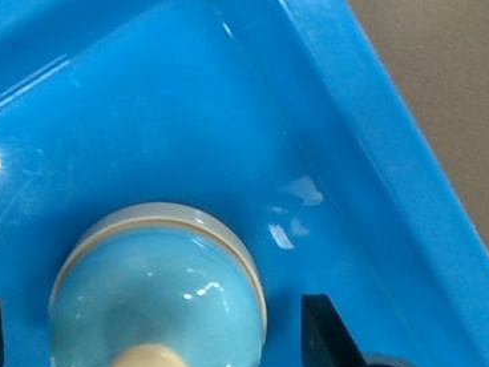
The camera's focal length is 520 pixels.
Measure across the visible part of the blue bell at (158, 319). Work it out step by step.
Real size ≈ 5.8 cm
Edge pixels: (49, 319), (266, 319)
Apparent size = 266 − 49 = 217 px
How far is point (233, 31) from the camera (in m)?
0.152
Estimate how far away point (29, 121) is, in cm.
15.5
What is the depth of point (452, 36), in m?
0.155
